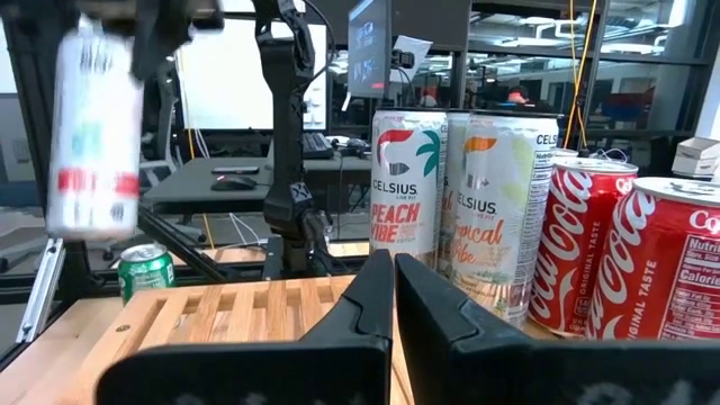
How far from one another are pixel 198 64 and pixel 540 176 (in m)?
3.579

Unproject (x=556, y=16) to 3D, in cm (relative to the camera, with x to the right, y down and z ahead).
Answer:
(200.7, -197.5, 383.4)

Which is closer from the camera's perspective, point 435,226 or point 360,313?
point 360,313

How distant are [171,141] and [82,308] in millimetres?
2934

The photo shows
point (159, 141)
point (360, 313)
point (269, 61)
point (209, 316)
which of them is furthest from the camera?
point (159, 141)

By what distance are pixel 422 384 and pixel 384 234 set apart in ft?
0.728

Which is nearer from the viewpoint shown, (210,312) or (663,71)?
(210,312)

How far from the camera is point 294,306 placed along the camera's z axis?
11.80 inches

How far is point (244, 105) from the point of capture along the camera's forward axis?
132.07 inches

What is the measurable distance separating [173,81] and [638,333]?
3.733m

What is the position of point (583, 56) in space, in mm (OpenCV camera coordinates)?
(2307, -1553, 3856)

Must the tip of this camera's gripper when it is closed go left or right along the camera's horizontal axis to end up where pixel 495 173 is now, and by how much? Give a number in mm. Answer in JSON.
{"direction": "right", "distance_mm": 67}

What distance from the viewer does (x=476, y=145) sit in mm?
226

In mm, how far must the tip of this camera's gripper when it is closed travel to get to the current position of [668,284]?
145

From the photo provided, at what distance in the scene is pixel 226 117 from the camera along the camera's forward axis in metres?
3.354

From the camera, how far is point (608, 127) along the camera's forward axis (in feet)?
13.493

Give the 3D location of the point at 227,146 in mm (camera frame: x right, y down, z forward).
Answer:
(-1311, -523, 3423)

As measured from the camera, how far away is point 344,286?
0.332m

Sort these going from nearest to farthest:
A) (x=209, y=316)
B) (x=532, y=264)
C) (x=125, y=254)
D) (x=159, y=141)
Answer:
1. (x=532, y=264)
2. (x=209, y=316)
3. (x=125, y=254)
4. (x=159, y=141)

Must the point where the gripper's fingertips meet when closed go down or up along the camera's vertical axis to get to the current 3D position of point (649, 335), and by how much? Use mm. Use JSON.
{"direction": "down", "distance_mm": 47}

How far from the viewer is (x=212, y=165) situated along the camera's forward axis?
1.438m

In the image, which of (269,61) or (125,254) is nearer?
(125,254)

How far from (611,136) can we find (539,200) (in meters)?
4.801

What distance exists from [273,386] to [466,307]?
0.146ft

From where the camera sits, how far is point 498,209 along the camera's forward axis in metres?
0.225

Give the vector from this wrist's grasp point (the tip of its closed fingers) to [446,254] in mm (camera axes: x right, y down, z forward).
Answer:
(57, 27, 204)

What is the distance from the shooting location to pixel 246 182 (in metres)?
1.106
